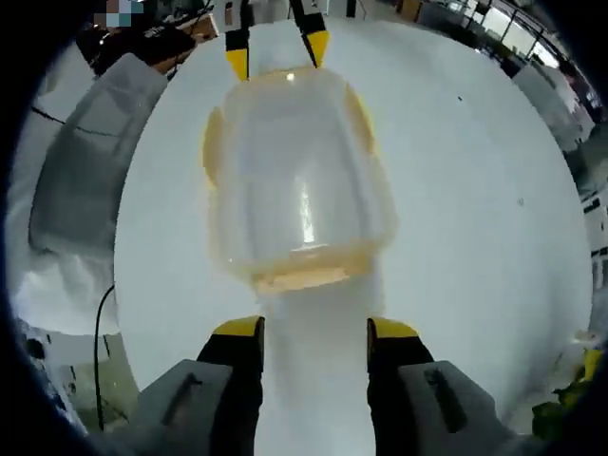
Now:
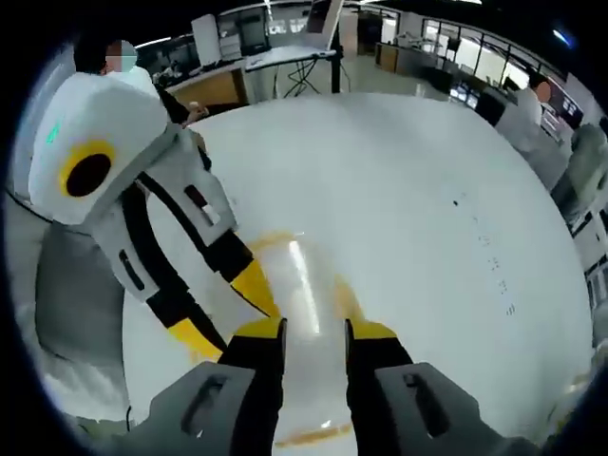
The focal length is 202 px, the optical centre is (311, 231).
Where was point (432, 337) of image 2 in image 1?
[441, 187]
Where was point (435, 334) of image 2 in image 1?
[444, 185]
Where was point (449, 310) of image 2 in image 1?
[455, 168]
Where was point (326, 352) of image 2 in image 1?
[327, 181]
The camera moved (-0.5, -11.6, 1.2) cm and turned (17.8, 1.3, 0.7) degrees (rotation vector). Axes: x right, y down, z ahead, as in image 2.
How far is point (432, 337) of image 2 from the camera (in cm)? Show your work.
Same point in image 1: (441, 187)
Lens distortion: too large to triangulate
Estimated depth ≈ 18.2 cm
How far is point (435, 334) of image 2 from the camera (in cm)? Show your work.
Same point in image 1: (444, 185)
Lens distortion: too large to triangulate
Estimated depth ≈ 18.3 cm
